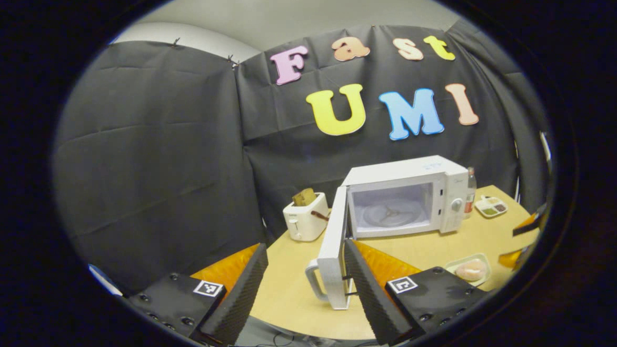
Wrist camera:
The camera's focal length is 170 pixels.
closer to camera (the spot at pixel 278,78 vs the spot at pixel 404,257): the spot at pixel 404,257
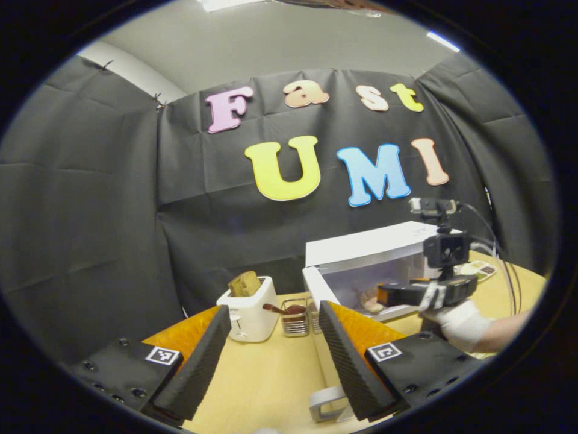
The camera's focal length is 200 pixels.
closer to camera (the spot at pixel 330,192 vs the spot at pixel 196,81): the spot at pixel 330,192
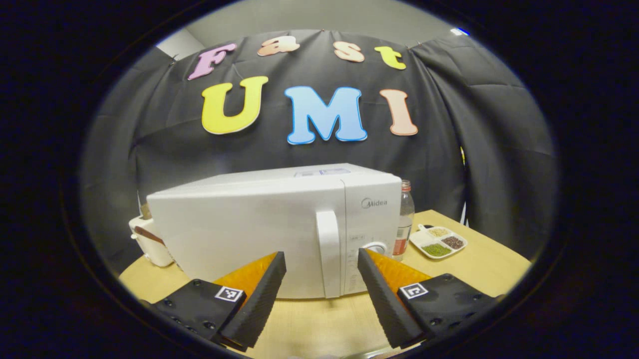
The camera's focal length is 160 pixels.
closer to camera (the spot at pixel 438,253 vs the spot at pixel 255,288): the spot at pixel 255,288
